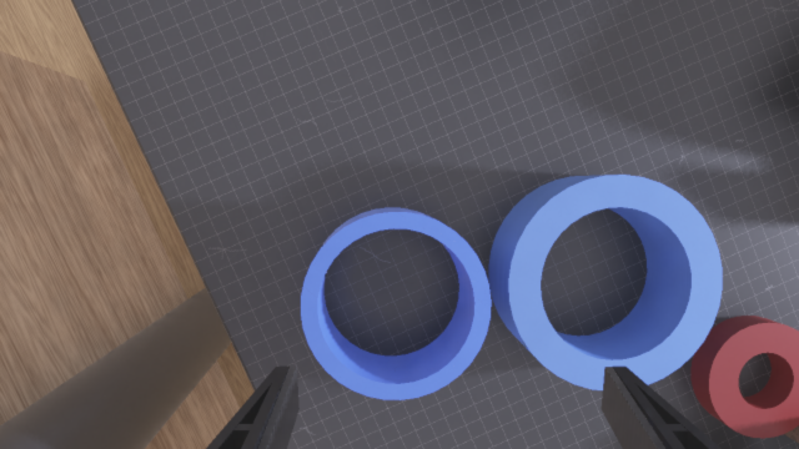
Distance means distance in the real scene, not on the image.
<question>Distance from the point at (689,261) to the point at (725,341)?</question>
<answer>0.069m</answer>
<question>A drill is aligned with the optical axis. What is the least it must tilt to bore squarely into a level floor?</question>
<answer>5 deg</answer>
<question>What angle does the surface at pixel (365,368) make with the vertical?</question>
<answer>0 deg</answer>
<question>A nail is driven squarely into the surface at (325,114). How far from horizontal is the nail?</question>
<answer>90 deg</answer>
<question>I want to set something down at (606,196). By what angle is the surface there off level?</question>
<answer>0 deg</answer>
